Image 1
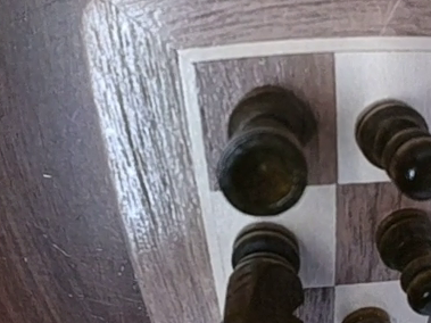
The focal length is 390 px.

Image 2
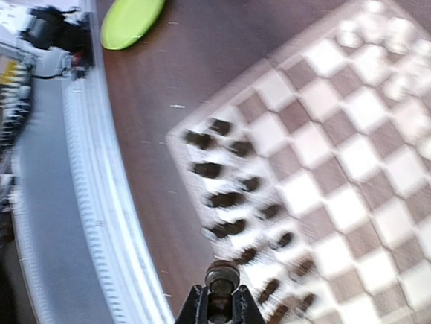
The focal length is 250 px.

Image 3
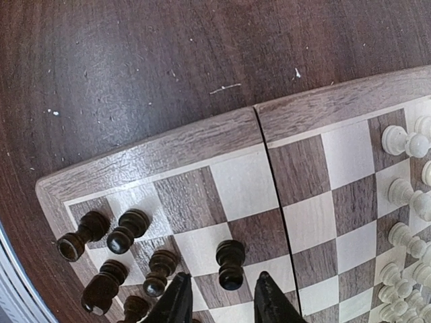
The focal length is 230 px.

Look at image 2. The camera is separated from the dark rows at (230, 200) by 230mm.
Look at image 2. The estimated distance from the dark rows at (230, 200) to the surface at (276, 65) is 135mm.
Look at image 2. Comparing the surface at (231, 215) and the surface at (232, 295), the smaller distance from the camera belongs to the surface at (232, 295).
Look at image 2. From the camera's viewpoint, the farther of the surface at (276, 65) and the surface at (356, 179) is the surface at (276, 65).
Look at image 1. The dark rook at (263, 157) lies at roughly 55mm from the camera.
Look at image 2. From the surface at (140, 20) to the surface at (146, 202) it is 299mm.
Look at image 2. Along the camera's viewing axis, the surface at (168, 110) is 320mm out.
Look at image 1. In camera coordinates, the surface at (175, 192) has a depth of 94mm.
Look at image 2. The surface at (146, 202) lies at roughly 322mm from the camera.
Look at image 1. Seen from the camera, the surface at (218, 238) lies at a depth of 96mm.
